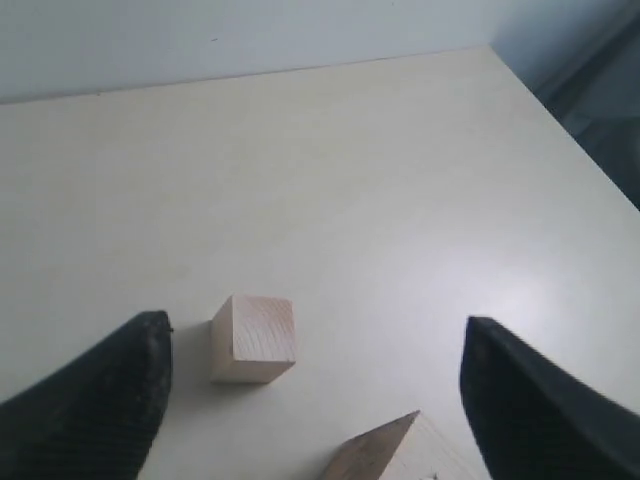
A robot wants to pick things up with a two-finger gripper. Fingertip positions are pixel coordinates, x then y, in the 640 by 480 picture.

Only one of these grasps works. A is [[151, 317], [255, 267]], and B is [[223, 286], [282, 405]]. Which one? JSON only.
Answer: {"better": "B", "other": "slips"}

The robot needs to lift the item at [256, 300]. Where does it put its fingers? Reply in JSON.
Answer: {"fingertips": [[237, 291], [249, 409]]}

